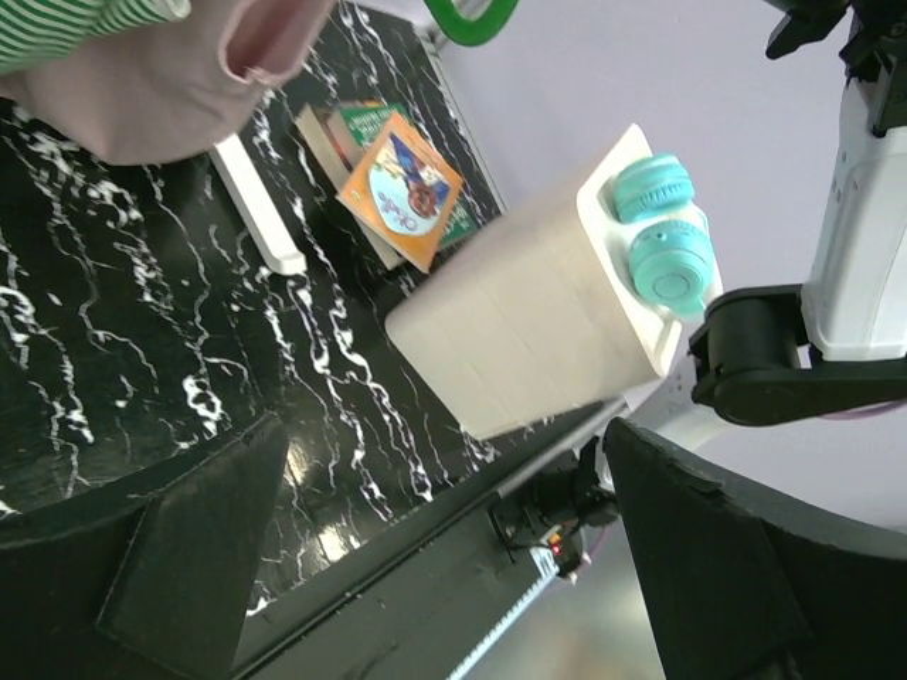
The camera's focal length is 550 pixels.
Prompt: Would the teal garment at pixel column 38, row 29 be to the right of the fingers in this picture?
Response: Nope.

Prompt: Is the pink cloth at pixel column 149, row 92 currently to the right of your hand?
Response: Nope.

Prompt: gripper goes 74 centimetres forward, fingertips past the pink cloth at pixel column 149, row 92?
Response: Yep.

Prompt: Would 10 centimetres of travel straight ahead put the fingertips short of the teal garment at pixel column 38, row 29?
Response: Yep.

